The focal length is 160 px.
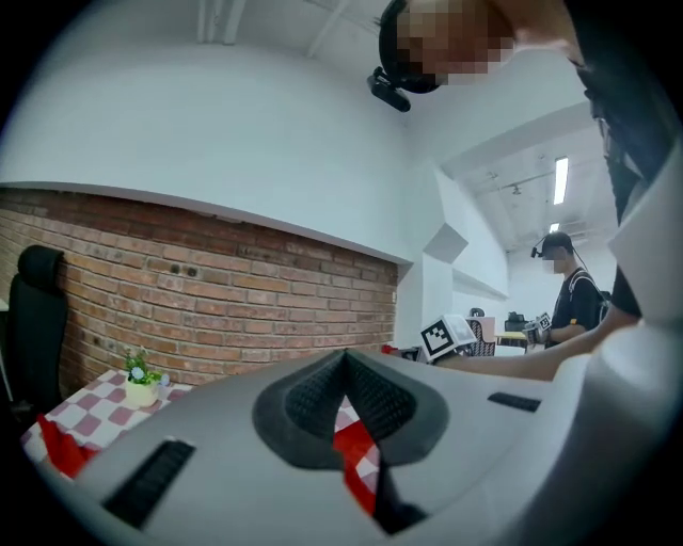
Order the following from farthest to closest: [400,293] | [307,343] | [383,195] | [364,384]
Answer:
[400,293], [383,195], [307,343], [364,384]

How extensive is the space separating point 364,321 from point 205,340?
0.74 meters

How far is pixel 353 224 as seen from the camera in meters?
0.72

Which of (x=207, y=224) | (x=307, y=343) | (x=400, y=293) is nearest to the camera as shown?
(x=207, y=224)

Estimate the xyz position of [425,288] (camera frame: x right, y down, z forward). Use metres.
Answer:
(0.472, 0.098, 0.868)

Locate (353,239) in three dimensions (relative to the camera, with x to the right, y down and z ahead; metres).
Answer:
(0.046, -0.143, 0.706)

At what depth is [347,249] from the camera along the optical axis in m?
0.85

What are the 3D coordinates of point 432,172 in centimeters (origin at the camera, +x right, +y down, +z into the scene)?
(57.9, -64.7, 86.9)

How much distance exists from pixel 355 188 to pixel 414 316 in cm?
77.2

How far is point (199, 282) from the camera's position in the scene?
48.3 cm

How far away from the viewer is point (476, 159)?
0.78 metres

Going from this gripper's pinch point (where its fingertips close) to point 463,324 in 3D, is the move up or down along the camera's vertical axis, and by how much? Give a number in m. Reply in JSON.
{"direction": "down", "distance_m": 0.054}

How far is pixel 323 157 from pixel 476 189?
2.81m

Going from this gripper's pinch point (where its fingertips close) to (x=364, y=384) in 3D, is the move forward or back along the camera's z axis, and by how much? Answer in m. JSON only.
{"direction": "back", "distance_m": 0.027}

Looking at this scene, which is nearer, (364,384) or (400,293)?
(364,384)

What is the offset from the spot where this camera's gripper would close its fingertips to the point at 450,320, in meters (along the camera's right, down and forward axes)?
(0.194, 0.039, 0.153)

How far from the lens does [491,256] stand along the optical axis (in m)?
2.24

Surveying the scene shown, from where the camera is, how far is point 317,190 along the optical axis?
635 millimetres

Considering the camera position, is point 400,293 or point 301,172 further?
point 400,293

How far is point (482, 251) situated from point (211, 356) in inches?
117.13

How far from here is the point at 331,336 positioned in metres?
0.74

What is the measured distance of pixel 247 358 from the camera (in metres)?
0.54

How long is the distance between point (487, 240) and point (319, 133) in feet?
9.85

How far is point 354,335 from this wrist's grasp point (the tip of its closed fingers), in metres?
0.76

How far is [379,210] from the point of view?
2.698ft

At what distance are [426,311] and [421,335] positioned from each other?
658mm

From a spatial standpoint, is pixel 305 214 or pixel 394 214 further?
pixel 394 214
